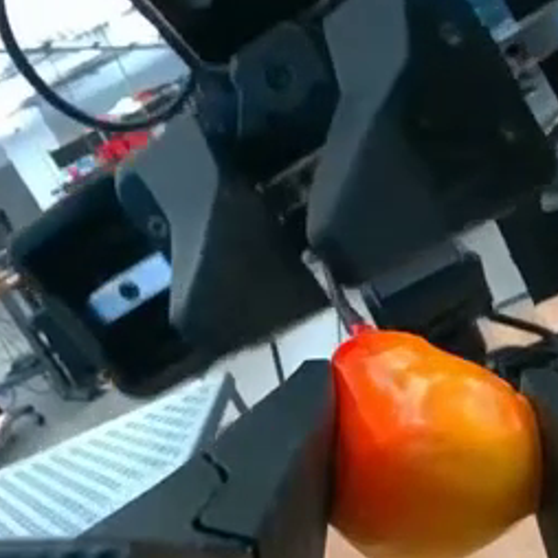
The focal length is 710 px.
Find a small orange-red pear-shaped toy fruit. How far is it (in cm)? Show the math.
Pixel: (438, 464)
Endpoints: (337, 452), (539, 452)
Span in the image = 539 - 337 = 202 px
Real span ~ 2.6 cm
Distance = focal length * real span / span in the image = 710 * 2.6 / 202 = 9.1 cm
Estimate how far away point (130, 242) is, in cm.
19.8
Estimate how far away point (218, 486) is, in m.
0.068
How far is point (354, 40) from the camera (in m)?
0.148
